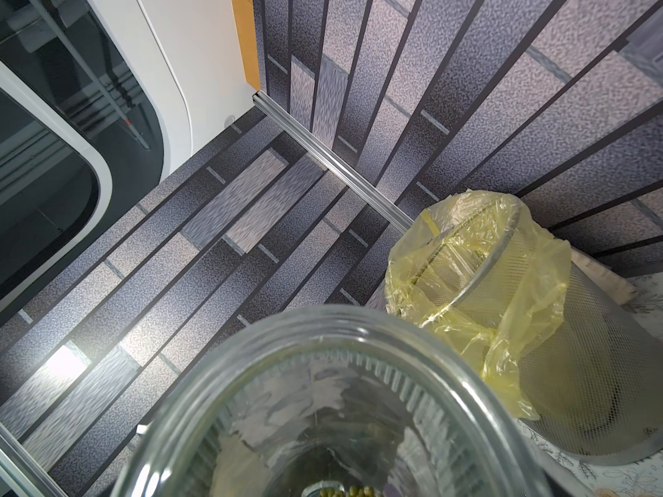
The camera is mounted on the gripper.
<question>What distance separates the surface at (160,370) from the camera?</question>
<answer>67.6 centimetres.</answer>
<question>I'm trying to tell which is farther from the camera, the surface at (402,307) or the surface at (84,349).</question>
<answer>The surface at (84,349).</answer>
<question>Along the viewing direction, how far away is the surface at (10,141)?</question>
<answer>149.2 centimetres.</answer>
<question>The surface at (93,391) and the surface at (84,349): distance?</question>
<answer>9.5 centimetres.</answer>
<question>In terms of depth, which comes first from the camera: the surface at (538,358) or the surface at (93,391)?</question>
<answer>The surface at (538,358).</answer>
